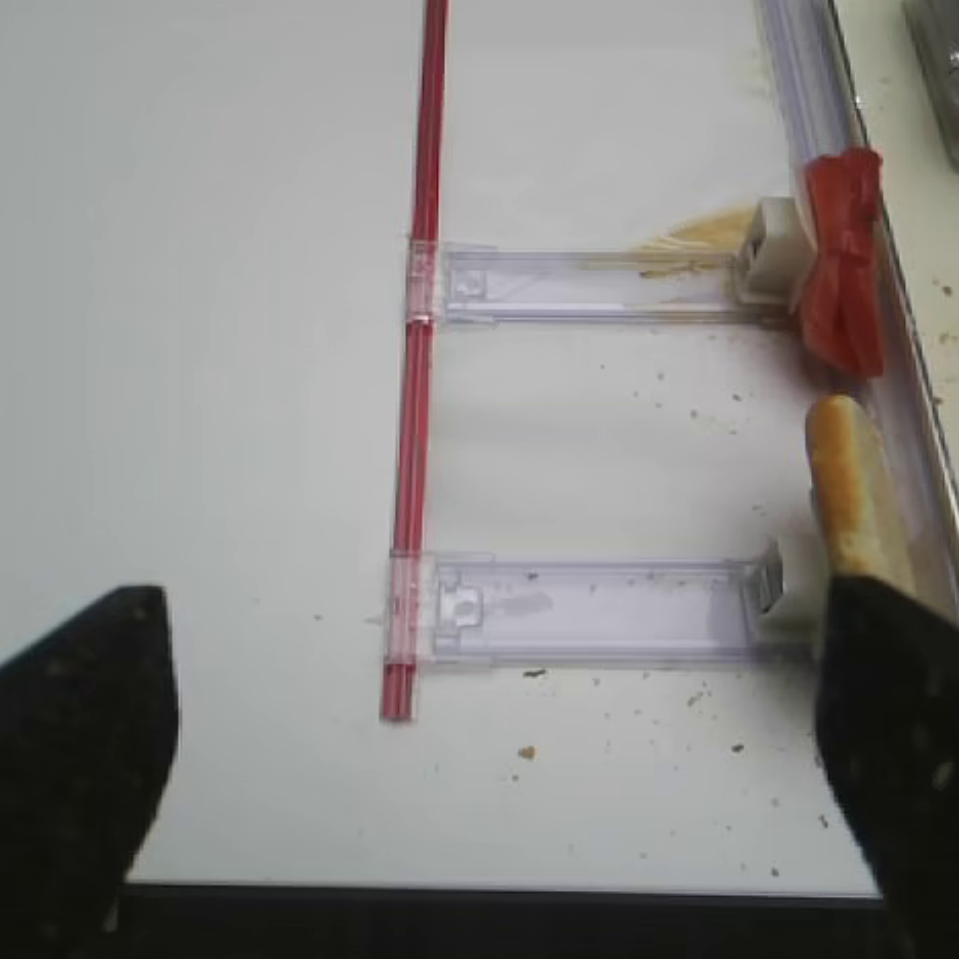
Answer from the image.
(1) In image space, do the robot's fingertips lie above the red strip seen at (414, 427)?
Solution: No.
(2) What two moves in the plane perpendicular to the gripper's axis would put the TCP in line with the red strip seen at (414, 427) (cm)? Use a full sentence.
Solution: The sideways and vertical offset from the gripper's axis to the red strip seen at (414, 427) is 2.8cm left and 7.0cm down.
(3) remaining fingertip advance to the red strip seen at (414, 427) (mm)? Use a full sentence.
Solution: The along-axis distance from the fingertips to the red strip seen at (414, 427) works out to 247mm.
